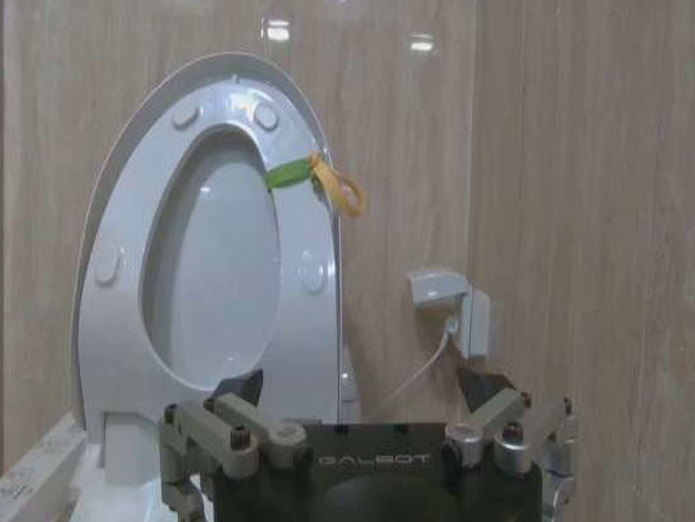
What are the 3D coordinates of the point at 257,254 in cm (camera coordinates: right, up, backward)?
(-14.6, 0.8, -65.7)

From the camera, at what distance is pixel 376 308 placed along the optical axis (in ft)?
3.205

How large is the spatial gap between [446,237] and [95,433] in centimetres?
75.9

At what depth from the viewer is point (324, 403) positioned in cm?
59.1

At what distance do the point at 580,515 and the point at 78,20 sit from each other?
3.926 feet

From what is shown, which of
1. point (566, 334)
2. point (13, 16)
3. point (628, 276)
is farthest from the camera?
point (13, 16)

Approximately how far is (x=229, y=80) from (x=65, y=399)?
704 mm

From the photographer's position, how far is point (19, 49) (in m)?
0.924

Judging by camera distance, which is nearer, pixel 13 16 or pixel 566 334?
pixel 566 334

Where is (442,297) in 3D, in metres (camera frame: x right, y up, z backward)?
(0.200, -0.057, -0.849)

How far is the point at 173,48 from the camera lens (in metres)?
0.932

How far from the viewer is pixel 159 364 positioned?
1.887 feet

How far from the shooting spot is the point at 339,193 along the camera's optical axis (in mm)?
587

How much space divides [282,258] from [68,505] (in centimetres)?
44.4

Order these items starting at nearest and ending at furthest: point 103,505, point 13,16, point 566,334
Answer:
point 566,334
point 103,505
point 13,16

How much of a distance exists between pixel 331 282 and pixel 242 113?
0.850ft

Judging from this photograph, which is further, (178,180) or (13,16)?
(13,16)

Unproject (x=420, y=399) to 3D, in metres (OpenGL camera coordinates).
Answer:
(0.173, -0.249, -0.965)

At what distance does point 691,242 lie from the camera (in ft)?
1.172

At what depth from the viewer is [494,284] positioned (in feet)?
2.651

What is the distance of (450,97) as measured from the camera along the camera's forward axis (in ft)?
3.142

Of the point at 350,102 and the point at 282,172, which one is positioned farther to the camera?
the point at 350,102

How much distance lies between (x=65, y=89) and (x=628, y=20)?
1093mm
